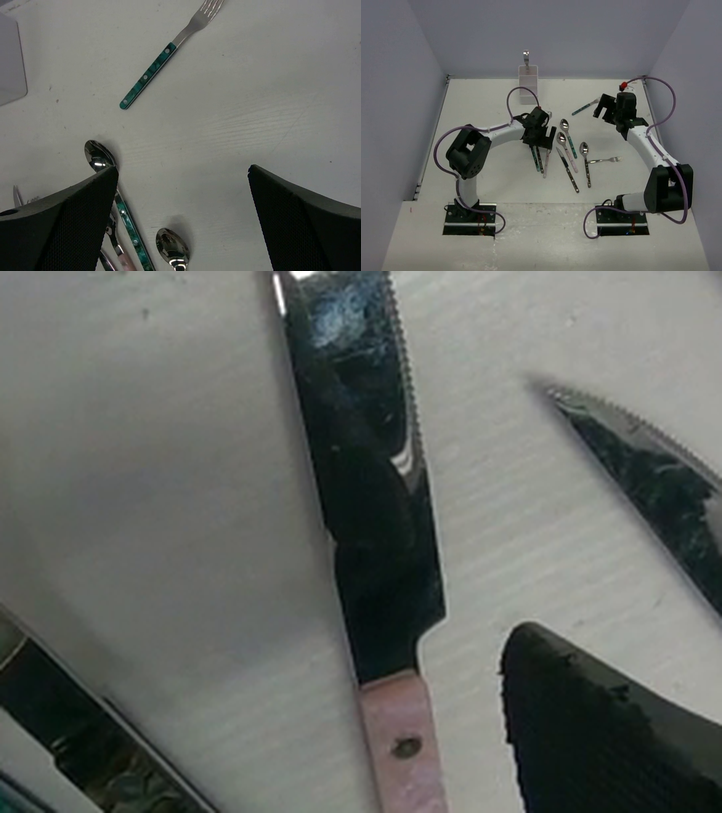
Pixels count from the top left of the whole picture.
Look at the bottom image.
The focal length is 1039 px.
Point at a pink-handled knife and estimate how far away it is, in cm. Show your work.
Position in the image: (346, 404)
Edges: (320, 488), (427, 466)
Size in pixels = √((427 − 320)² + (488 − 466)²) = 109 px
Real size ≈ 1.7 cm
Distance from the camera = focal length × real size / size in pixels = 1039 × 1.7 / 109 = 16.2 cm
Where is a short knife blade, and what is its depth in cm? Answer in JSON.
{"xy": [717, 551], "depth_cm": 18.0}
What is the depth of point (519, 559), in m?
0.174
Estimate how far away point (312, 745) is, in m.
0.181
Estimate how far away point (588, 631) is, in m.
0.185
